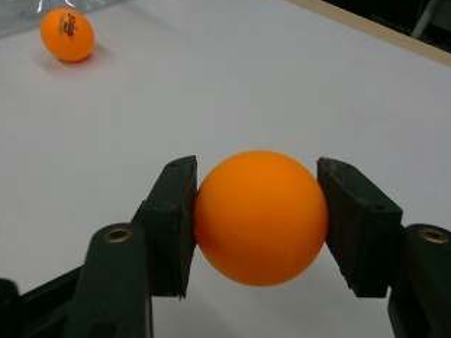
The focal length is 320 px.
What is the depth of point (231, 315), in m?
0.148
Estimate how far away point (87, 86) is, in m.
0.249
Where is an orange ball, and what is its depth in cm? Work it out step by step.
Position in the image: (260, 209)
Edges: (261, 151), (261, 285)
Size in the image = 285 − 151 = 134 px
Real size ≈ 3.5 cm
Depth = focal length × real size / size in the image = 320 × 3.5 / 134 = 8.4 cm
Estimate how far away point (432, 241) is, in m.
0.064
